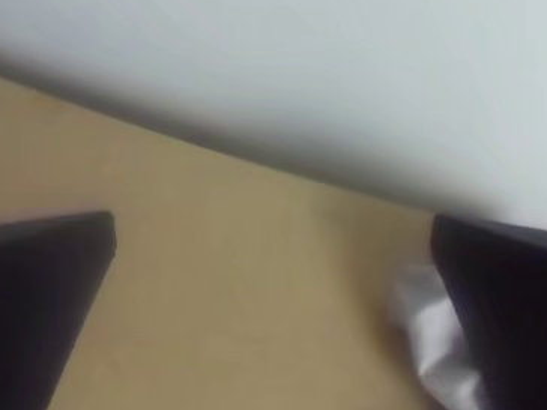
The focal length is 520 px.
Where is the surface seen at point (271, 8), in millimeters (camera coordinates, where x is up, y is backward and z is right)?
(204, -510, -3)

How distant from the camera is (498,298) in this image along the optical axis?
0.084 meters

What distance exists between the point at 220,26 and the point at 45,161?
239mm

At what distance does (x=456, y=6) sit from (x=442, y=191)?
0.819 feet

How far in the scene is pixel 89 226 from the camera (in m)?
0.098

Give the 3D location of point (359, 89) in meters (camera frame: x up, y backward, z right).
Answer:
(0.127, -0.559, 0.096)

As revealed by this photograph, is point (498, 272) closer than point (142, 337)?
Yes

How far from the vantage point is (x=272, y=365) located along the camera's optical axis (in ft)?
1.193

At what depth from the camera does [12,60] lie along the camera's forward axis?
2.057ft

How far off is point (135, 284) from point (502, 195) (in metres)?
0.471

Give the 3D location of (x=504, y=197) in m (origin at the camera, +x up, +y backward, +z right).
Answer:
(0.000, -0.627, 0.298)

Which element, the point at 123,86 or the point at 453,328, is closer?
the point at 453,328

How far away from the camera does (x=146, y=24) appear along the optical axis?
551 millimetres

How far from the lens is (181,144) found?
1.641 feet

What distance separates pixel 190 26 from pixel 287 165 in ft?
0.709

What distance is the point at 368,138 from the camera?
0.602 meters

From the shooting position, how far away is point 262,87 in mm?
582

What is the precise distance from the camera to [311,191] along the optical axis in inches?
19.51

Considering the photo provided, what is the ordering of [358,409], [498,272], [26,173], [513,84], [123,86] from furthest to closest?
[123,86] > [513,84] > [26,173] > [358,409] > [498,272]

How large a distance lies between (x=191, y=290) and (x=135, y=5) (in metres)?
0.336

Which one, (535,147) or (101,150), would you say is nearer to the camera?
(101,150)

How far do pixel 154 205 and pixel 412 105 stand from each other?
30.6cm

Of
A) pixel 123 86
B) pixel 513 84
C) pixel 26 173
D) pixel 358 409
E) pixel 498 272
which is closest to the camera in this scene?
pixel 498 272
